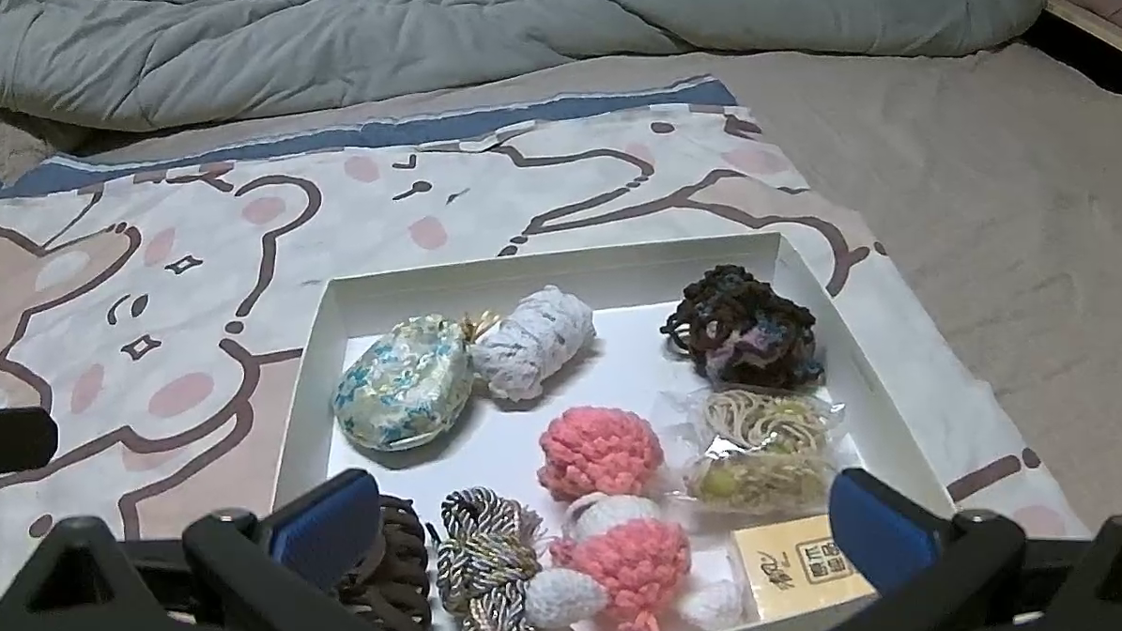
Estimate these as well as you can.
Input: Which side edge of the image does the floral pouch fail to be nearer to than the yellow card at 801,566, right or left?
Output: right
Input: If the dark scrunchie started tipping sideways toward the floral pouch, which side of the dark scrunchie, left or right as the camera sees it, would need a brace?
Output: left
